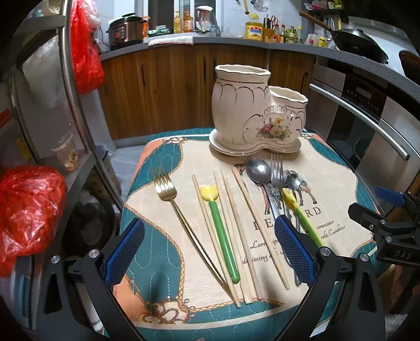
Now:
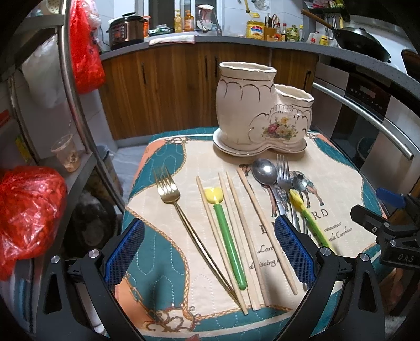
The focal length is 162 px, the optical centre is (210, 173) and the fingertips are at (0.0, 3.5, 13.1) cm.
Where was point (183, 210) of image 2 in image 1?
[179, 207]
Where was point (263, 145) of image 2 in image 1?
[258, 145]
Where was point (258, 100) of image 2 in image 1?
[253, 102]
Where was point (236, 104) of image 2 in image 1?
[231, 106]
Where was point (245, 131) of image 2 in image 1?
[239, 131]
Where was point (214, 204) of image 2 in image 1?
[209, 201]
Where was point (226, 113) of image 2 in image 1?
[221, 114]
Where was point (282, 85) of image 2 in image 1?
[276, 87]
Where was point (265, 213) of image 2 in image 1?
[259, 210]
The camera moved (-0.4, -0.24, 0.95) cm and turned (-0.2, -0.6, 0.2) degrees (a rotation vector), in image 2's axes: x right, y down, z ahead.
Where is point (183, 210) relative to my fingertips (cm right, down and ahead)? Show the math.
Same point in image 1: (179, 207)
Lens distortion: small
Corrected for the turn = (179, 207) rotated by (0.2, 0.6, -0.2) degrees = (181, 206)
Shift in y = 206 - 210 = -4 px, too small to triangulate
Depth ≈ 19.8 cm
Right of the camera = (x - centre x) · depth / focal length = (183 - 210) · 19.8 / 162 = -3.3 cm
Down from the camera = (y - centre y) · depth / focal length = (210 - 173) · 19.8 / 162 = 4.5 cm
Offset = (right, down, depth) - fingertips = (-3.3, 4.5, 19.8) - (0.0, 3.5, 13.1) = (-3.3, 1.0, 6.7) cm
Between the fingers? no
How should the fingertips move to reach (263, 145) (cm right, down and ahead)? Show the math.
Same point in image 1: (258, 145)
Lens distortion: small
Corrected for the turn = (258, 145) rotated by (0.2, 0.6, -0.2) degrees = (260, 144)
Shift in x = 260 - 263 = -3 px, too small to triangulate
Depth ≈ 26.7 cm
Right of the camera ≈ 9.2 cm
Down from the camera ≈ -4.9 cm
Offset = (right, down, depth) - fingertips = (9.2, -4.9, 26.7) - (0.0, 3.5, 13.1) = (9.2, -8.4, 13.6) cm
Between the fingers? no
